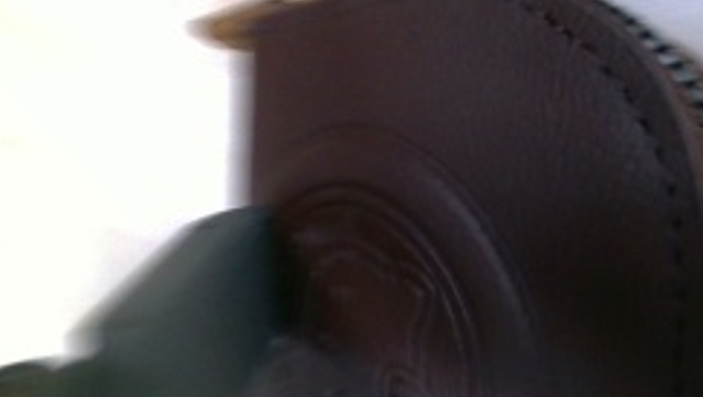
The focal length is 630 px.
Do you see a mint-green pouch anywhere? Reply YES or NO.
NO.
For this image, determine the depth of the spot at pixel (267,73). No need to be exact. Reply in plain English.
In this image, the depth of the spot at pixel (267,73) is roughly 95 millimetres.
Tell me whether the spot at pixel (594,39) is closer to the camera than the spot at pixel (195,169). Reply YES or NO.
YES.
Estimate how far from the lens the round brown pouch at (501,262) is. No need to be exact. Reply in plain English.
Along the camera's viewing axis, the round brown pouch at (501,262) is 73 millimetres out.
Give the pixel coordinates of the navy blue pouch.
I don't see any navy blue pouch in this image.
